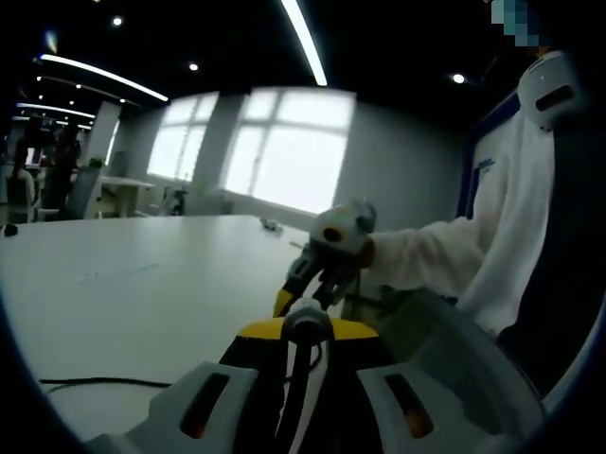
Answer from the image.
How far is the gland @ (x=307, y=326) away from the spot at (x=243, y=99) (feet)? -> 11.3ft
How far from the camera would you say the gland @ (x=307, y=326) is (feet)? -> 0.3ft
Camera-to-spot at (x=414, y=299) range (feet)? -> 0.8ft
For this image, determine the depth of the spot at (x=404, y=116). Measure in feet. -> 7.0ft
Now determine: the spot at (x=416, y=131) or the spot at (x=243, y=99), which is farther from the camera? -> The spot at (x=243, y=99)
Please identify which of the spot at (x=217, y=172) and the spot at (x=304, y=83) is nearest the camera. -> The spot at (x=304, y=83)
